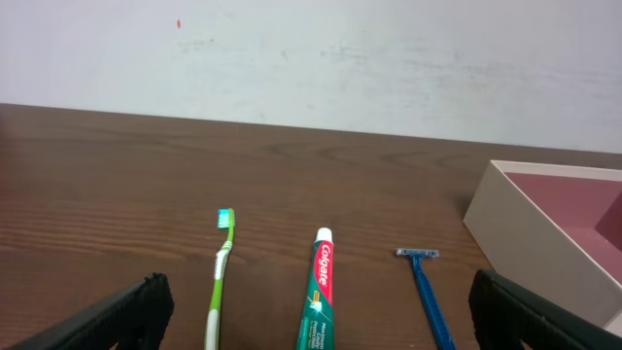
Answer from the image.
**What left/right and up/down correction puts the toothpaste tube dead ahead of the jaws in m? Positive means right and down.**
0.003, 0.147

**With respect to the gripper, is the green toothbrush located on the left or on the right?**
left

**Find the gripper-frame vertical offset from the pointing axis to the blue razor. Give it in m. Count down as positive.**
0.158

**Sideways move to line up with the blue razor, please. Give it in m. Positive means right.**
0.106

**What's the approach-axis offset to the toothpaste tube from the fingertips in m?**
0.095

